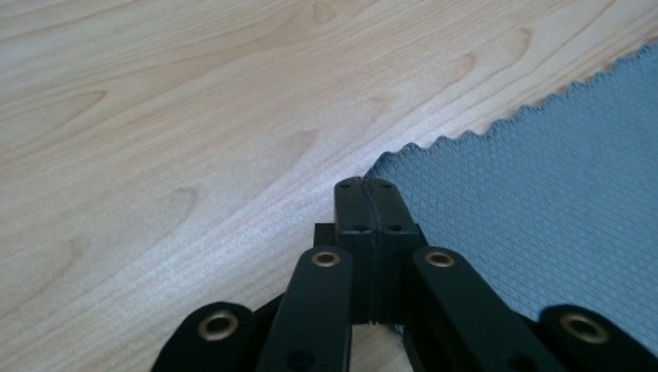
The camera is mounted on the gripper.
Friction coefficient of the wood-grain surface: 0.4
Determine the distance from the spot at <162, 309> to the cloth at <543, 192>. Answer in centimetres. Answer in JSON. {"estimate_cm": 12.8}
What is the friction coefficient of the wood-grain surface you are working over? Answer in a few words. It is 0.4.
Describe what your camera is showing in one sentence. A black gripper with its fingers together is at the corner of a blue-grey textured cloth with a wavy edge, on a light wood-grain surface.
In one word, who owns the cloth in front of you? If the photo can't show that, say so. Unknown
What's the depth of the spot at <511, 213> in this frame in centimetres? Answer in JSON. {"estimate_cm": 10.2}
